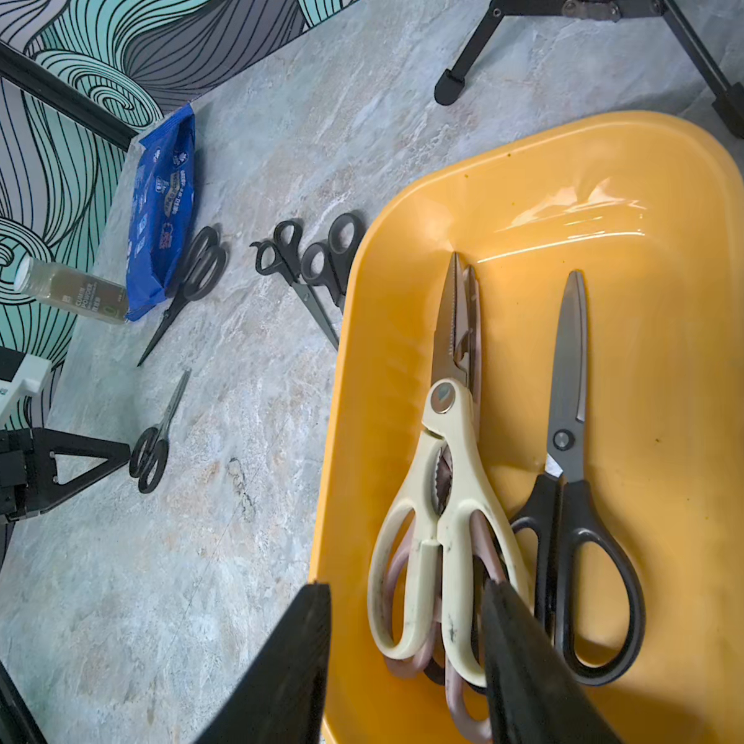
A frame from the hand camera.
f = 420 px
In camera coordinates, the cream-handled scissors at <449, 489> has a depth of twenty centimetres.
